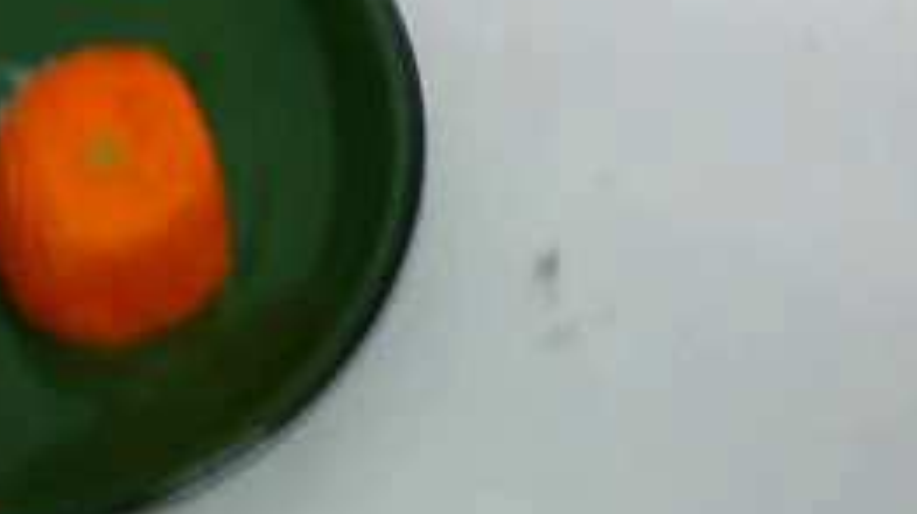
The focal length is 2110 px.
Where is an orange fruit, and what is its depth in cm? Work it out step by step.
Location: (103, 194)
Edge pixels: (53, 64), (150, 330)
Size in pixels = sqrt((150 - 53)**2 + (330 - 64)**2) = 283 px
Real size ~ 6.9 cm
Distance from the camera = focal length * real size / size in pixels = 2110 * 6.9 / 283 = 51.4 cm
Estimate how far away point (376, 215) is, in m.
0.52
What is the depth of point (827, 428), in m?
0.53
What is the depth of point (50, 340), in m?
0.53
